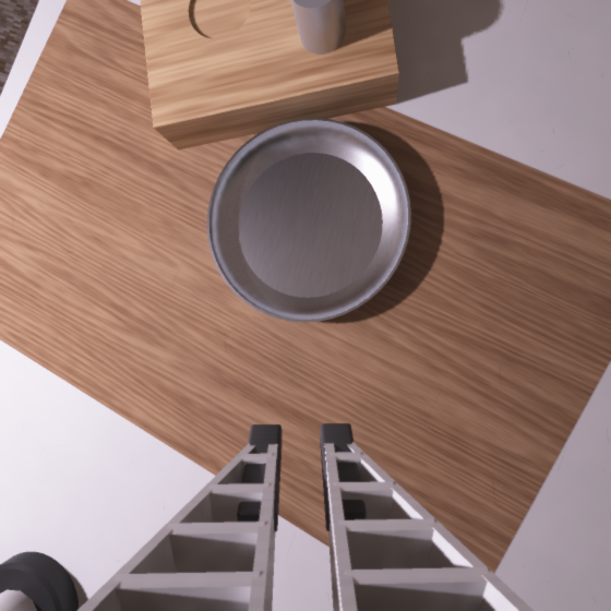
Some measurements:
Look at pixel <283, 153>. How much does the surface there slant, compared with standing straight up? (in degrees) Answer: 67°
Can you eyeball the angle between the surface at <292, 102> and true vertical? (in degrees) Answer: 1°
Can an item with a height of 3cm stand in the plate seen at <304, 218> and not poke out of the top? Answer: no
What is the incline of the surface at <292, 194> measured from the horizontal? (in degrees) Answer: 0°
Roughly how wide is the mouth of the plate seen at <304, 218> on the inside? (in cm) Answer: 16cm
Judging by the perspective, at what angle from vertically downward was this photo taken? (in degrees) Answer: 10°
